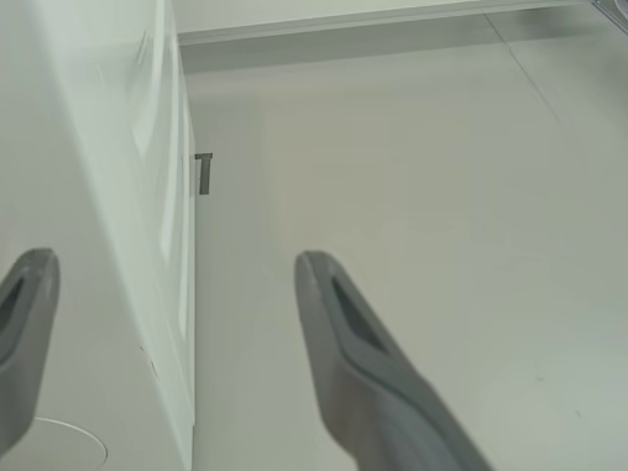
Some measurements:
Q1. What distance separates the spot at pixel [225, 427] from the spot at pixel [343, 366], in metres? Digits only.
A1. 0.444

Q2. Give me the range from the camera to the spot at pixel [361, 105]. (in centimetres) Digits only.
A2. 86.9

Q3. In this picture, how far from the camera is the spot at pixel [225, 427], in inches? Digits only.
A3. 19.8

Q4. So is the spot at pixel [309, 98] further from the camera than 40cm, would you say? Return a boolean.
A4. True

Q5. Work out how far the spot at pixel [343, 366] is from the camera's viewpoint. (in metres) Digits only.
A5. 0.090

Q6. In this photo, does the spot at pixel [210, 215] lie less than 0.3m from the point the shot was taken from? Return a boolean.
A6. False

